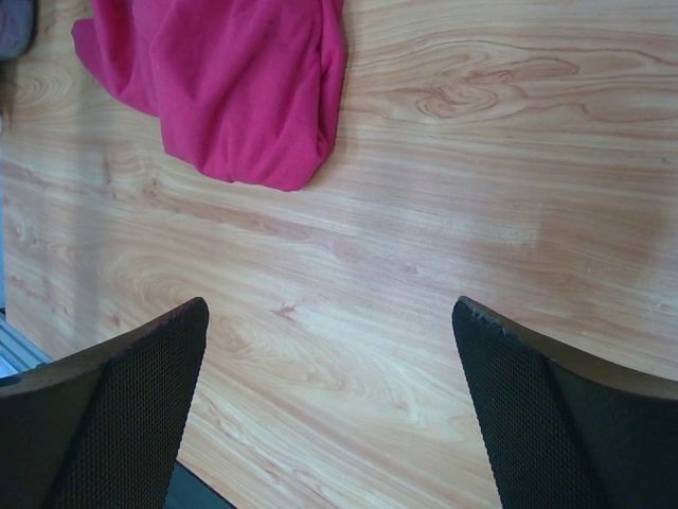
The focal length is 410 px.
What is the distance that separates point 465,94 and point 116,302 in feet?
1.397

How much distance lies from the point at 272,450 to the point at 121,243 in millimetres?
272

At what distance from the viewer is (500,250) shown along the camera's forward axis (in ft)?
0.726

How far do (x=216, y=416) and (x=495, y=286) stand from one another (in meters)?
0.284

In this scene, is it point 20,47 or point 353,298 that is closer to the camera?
point 353,298

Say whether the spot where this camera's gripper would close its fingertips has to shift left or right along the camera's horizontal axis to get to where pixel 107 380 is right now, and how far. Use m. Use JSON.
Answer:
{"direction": "left", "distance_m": 0.045}

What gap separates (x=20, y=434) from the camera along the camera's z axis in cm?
6.0

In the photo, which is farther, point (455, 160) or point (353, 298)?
point (353, 298)

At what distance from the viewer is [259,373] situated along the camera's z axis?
13.37 inches

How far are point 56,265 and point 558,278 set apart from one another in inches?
23.37

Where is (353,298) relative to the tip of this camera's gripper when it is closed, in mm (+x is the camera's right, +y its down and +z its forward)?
(14, 11, 130)

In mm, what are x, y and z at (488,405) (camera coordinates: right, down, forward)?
(44, 44, 117)

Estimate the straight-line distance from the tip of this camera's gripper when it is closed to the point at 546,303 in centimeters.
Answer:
12.7

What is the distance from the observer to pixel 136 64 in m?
0.361

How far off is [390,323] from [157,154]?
27.8 centimetres

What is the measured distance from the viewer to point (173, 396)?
116 mm

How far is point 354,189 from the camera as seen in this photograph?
270 mm

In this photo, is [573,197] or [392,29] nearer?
[573,197]

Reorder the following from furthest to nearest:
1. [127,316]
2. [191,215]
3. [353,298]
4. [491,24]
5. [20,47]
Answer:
[20,47]
[127,316]
[191,215]
[353,298]
[491,24]

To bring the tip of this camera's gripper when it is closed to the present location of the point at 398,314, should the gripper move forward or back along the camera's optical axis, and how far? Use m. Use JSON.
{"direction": "forward", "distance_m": 0.112}

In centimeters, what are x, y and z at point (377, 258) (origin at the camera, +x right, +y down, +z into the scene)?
(2.8, 0.4, 26.5)

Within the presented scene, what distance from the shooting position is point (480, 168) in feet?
0.732

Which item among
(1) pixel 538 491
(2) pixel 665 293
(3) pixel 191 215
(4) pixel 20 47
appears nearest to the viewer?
(1) pixel 538 491

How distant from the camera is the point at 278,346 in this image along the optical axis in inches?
12.76

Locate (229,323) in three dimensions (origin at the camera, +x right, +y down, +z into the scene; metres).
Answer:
(-0.091, 0.062, 0.355)

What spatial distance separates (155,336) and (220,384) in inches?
11.33

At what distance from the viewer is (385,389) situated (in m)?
0.272
